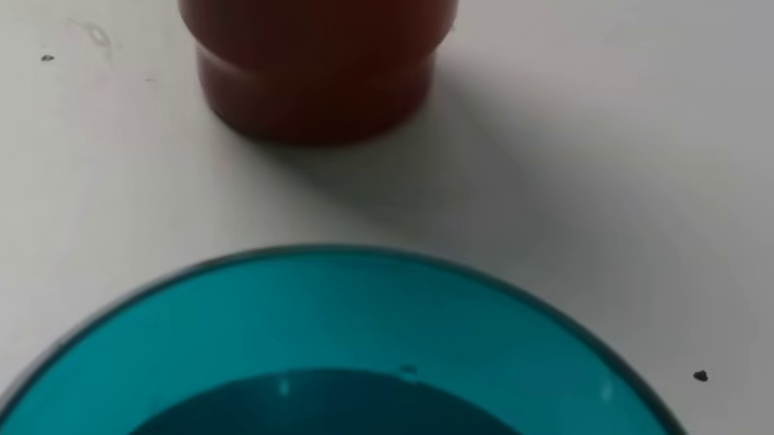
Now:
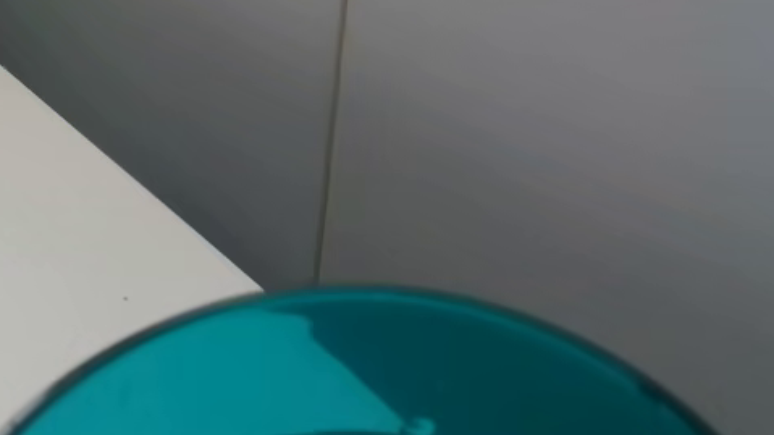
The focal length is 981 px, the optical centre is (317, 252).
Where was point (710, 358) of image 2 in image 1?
out of view
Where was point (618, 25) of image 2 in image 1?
out of view
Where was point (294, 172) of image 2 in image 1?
out of view
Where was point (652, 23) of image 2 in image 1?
out of view
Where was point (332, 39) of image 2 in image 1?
out of view
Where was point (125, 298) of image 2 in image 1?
out of view
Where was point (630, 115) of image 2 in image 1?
out of view
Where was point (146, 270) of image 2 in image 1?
out of view
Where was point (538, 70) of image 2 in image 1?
out of view
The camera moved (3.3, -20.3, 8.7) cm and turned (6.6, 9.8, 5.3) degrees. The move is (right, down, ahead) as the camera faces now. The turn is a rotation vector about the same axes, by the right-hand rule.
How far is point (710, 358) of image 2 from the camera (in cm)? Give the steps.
In image 1: out of view, so can't triangulate
Estimated depth ~ 37.8 cm
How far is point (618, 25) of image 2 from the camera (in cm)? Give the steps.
In image 1: out of view, so can't triangulate
Estimated depth ~ 35.5 cm
